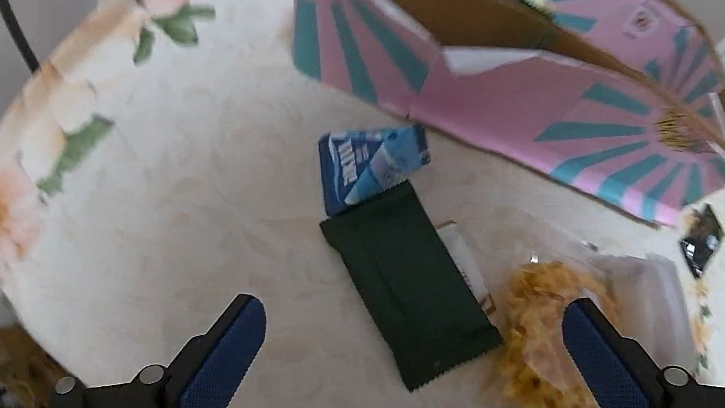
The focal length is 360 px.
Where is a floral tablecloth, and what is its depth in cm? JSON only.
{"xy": [122, 202], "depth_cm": 15.1}
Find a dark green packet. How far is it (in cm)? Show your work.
Pixel: (413, 293)
Edge pixels: (365, 200), (456, 367)
Apparent size = sqrt((456 - 365)^2 + (367 - 200)^2) = 190 px
Actual size ≈ 9.5 cm
Depth = focal length * actual size / apparent size = 360 * 9.5 / 190 = 18.0 cm
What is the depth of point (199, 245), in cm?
15.6
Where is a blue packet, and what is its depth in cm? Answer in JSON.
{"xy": [366, 164], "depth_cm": 17.7}
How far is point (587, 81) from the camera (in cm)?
15.8
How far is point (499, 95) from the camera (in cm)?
18.5
